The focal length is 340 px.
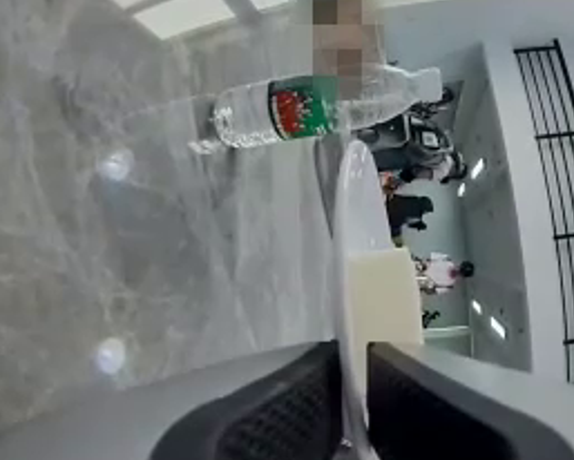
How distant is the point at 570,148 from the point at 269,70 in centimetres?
508.3

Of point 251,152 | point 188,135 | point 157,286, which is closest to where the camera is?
point 157,286

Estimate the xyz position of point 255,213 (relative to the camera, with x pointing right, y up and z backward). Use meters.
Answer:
(-0.039, 0.020, -0.419)

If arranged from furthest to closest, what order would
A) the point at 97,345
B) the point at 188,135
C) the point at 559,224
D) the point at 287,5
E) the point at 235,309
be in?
the point at 559,224
the point at 287,5
the point at 235,309
the point at 188,135
the point at 97,345

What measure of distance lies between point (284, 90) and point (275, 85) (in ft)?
0.042

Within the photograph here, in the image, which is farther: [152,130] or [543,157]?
[543,157]

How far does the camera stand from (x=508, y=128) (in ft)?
12.598

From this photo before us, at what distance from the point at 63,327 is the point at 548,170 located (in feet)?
16.961

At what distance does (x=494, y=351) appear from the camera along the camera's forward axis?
5117 mm

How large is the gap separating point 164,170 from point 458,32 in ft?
16.695

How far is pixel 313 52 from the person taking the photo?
715 mm

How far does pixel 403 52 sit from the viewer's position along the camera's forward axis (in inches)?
171.77

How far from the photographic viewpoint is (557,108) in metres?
3.637

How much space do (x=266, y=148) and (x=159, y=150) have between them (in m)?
0.211

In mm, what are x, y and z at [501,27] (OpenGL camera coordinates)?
(2953, 2806, -3549)

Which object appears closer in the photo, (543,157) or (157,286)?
(157,286)

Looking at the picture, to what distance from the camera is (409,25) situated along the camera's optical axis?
12.356 feet

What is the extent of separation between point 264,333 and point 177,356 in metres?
0.157

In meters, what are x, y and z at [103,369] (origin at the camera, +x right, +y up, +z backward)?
(-0.116, -0.089, -0.205)

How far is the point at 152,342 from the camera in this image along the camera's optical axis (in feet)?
0.814

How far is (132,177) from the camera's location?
0.241 meters

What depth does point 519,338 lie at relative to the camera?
160.18 inches

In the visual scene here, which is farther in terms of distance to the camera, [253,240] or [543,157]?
[543,157]
